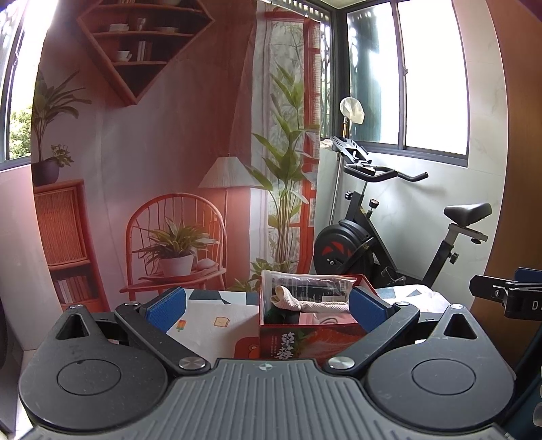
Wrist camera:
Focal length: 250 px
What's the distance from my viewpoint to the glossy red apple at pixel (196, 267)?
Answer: Not found
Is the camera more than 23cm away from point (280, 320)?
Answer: Yes
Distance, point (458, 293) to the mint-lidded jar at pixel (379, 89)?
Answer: Not in this picture
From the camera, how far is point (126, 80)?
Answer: 66.0cm
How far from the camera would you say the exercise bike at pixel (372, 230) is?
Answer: 130.8cm
